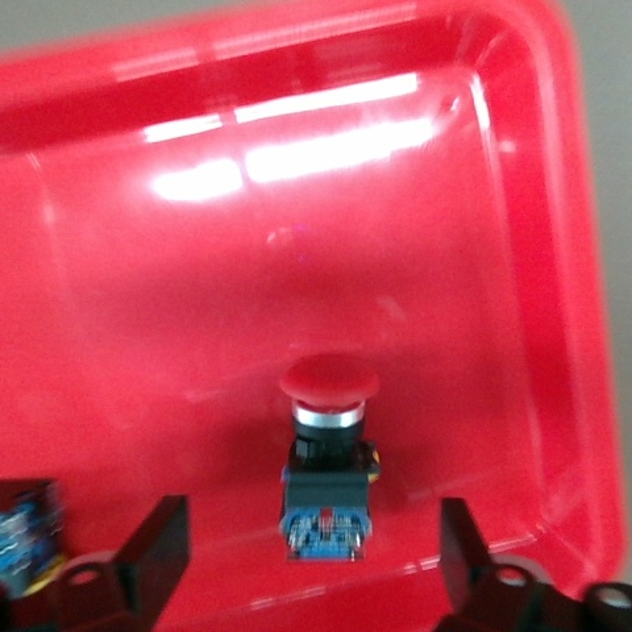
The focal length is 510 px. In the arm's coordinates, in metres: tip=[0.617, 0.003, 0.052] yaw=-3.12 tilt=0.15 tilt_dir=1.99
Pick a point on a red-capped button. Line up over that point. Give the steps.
Red-capped button: at (332, 382)
Spot straight below the gripper: (314, 466)
Gap right in the picture ≈ 0.008 m
Gap up in the picture ≈ 0.027 m
Picture right, in the arm's axes = (cos(yaw), sin(yaw)) = (cos(-3.12), sin(-3.12)) = (-1.000, -0.022)
Picture up, in the arm's axes = (-sin(yaw), cos(yaw)) = (0.022, -1.000)
Move = gap right × picture right + gap up × picture up = 0.008 × (-1.000, -0.022) + 0.027 × (0.022, -1.000) = (-0.007, -0.027) m
Target = tip + move = (0.617, 0.003) + (-0.007, -0.027) = (0.610, -0.024) m
Length of the move = √((-0.007)² + (-0.027)²) = 0.028 m
Lined up already (within 0.02 m)? 0.028 ≥ 0.02, so no
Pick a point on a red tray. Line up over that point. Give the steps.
Red tray: at (174, 210)
Spot straight below the gripper: (314, 466)
Gap right in the picture ≈ -0.053 m
Gap up in the picture ≈ 0.096 m
Picture right, in the arm's axes = (cos(yaw), sin(yaw)) = (cos(-3.12), sin(-3.12)) = (-1.000, -0.022)
Picture up, in the arm's axes = (-sin(yaw), cos(yaw)) = (0.022, -1.000)
Move = gap right × picture right + gap up × picture up = -0.053 × (-1.000, -0.022) + 0.096 × (0.022, -1.000) = (0.055, -0.095) m
Target = tip + move = (0.617, 0.003) + (0.055, -0.095) = (0.672, -0.092) m
Length of the move = √(0.055² + (-0.095)²) = 0.110 m
Lined up already (within 0.02 m)? 0.110 ≥ 0.02, so no
